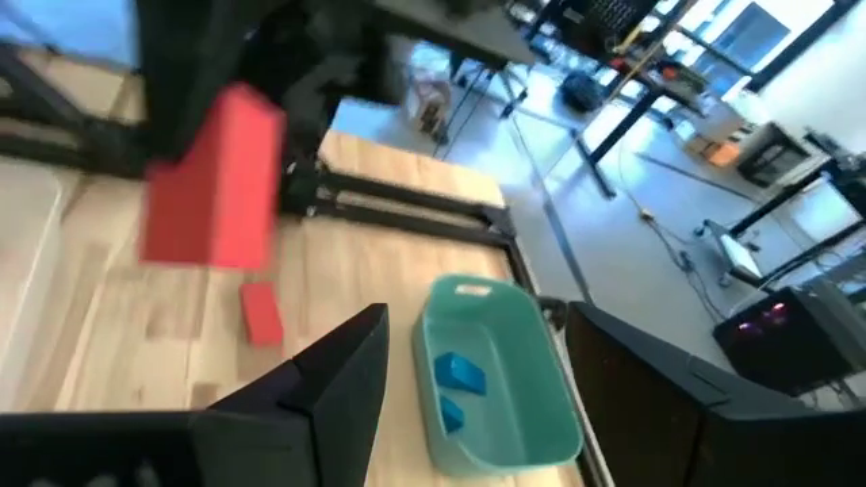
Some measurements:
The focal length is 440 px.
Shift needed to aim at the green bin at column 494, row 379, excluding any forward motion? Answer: Right 5.2 centimetres, down 28.2 centimetres
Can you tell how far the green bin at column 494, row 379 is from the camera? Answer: Approximately 52.8 centimetres
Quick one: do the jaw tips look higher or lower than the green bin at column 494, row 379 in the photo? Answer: Higher
